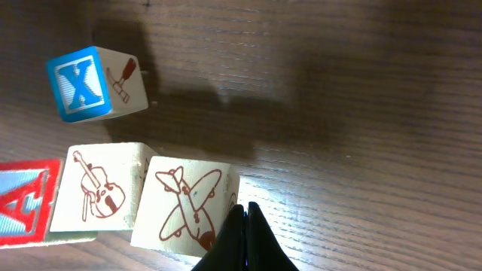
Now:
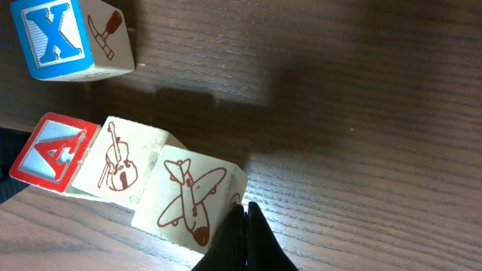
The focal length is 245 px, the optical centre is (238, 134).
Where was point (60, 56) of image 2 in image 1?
[85, 103]
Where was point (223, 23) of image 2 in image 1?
[224, 64]
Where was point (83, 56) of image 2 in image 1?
[103, 102]
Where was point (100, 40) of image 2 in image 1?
[117, 87]
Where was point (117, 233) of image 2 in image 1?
[135, 253]
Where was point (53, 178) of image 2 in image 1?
moved
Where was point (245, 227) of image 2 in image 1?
on the gripper
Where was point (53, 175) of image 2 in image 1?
moved
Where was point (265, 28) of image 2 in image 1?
[262, 66]
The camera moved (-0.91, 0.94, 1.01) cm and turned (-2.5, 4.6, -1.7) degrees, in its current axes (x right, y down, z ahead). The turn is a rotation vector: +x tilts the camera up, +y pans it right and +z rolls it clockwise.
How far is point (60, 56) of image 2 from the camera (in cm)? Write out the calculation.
Match in image 1: (85, 103)
Lens distortion: small
Corrected for the turn = (85, 103) rotated by (2.5, -4.6, 1.7) degrees = (56, 85)
Disparity in y = 85 − 56 = 29 px
Pixels from centre = 85 − 134 = -49 px
Depth = (focal length × move down − pixels from centre × move ahead) ÷ disparity = (245 × 0.94 − (-49) × 1.01) ÷ 29 = (230.3 − (-49.49)) ÷ 29 = 279.79 ÷ 29 = 9.6 cm
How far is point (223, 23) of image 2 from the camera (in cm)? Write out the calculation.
Match in image 1: (224, 64)
Lens distortion: small
Corrected for the turn = (224, 64) rotated by (2.5, -4.6, 1.7) degrees = (206, 51)
Disparity in y = 51 − 23 = 28 px
Pixels from centre = 51 − 134 = -83 px
Depth = (focal length × move down − pixels from centre × move ahead) ÷ disparity = (245 × 0.94 − (-83) × 1.01) ÷ 28 = (230.3 − (-83.83)) ÷ 28 = 314.13 ÷ 28 = 11.2 cm
